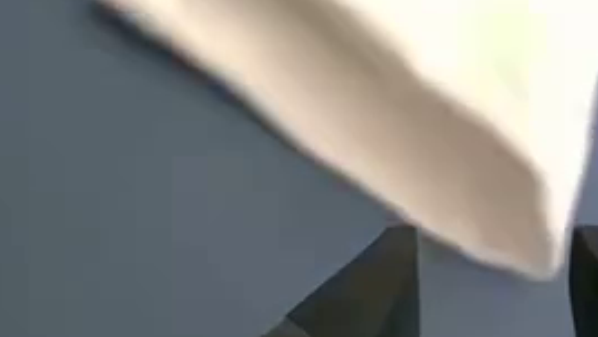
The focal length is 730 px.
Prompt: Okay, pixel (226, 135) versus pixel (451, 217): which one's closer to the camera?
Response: pixel (226, 135)

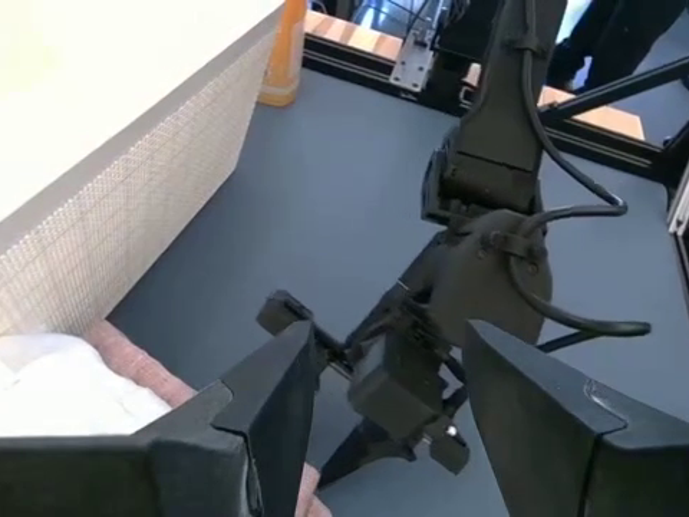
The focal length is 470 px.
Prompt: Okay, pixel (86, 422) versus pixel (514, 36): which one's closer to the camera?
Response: pixel (86, 422)

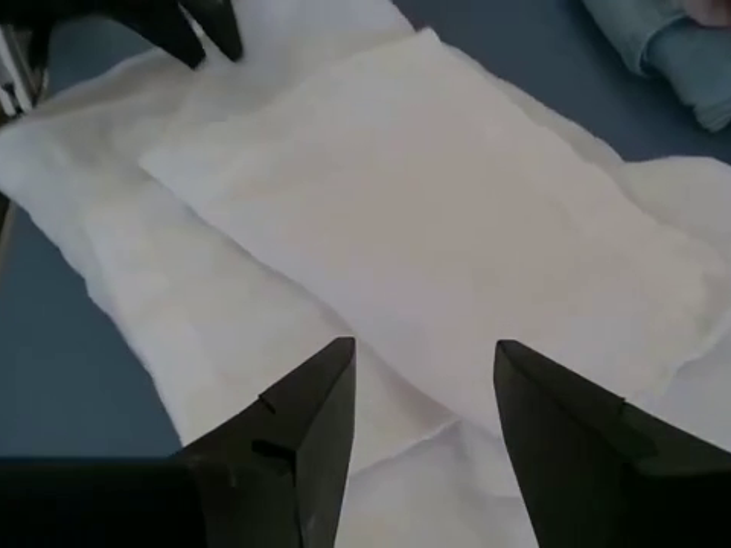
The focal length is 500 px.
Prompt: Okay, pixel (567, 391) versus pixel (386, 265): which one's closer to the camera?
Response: pixel (567, 391)

